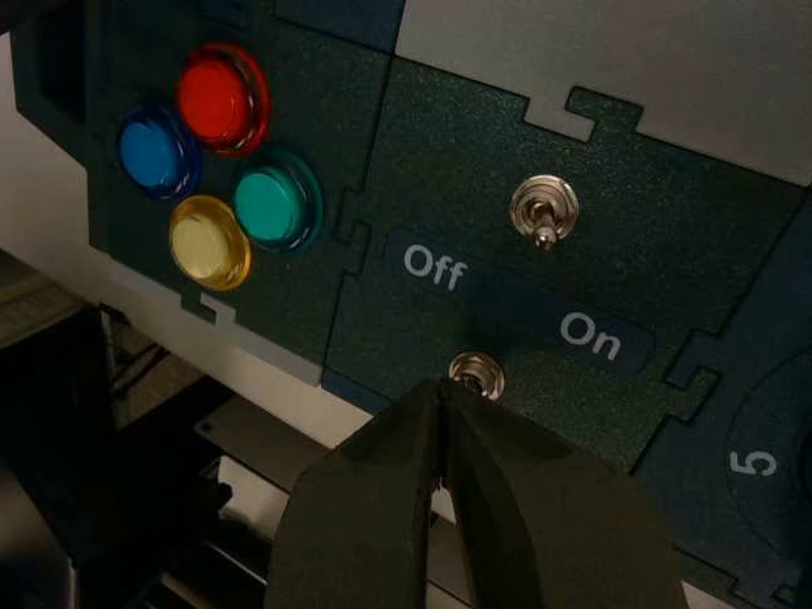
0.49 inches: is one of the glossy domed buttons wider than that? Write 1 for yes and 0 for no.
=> 1
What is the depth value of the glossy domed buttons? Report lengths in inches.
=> roughly 6.1 inches
